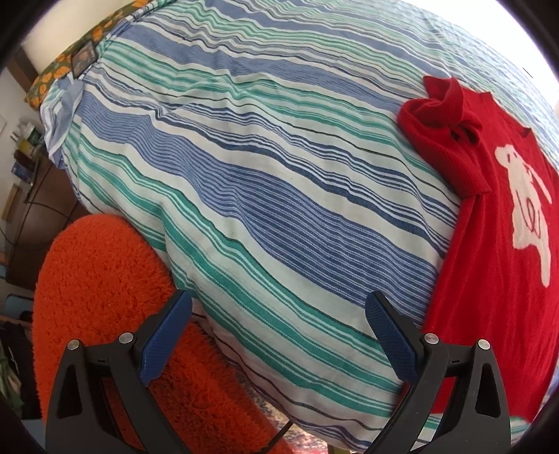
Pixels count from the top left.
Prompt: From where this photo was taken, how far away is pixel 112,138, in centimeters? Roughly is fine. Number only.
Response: 18

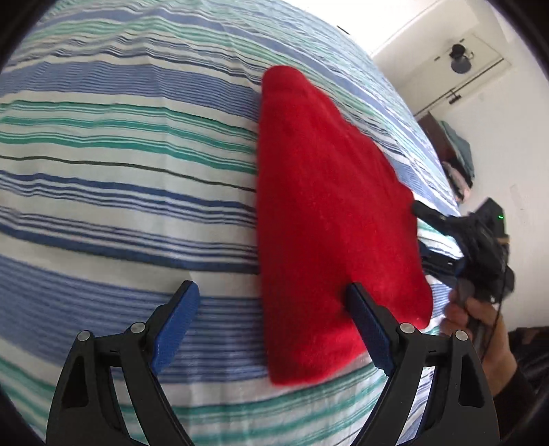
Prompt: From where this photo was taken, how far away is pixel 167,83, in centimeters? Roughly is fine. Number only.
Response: 12

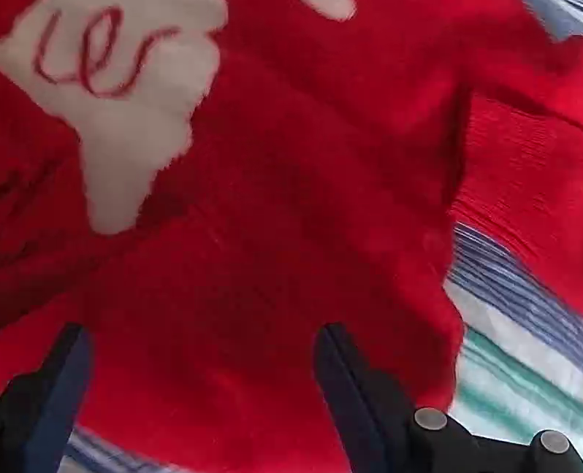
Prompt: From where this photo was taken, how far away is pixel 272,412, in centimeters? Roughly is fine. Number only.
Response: 14

